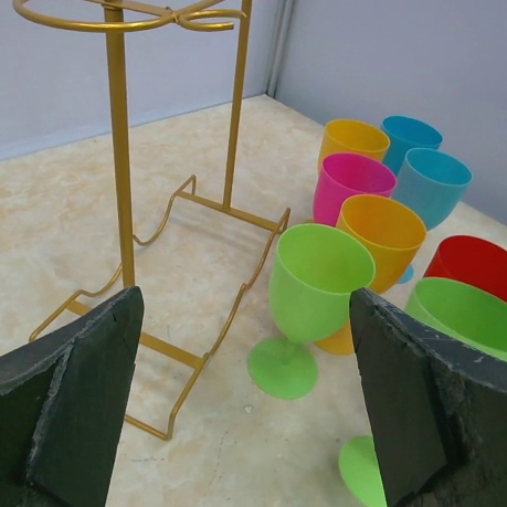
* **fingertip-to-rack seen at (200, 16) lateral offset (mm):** 26 left
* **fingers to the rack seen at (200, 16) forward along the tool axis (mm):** 157
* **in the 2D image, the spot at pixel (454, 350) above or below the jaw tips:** below
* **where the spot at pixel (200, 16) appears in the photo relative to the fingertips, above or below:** above
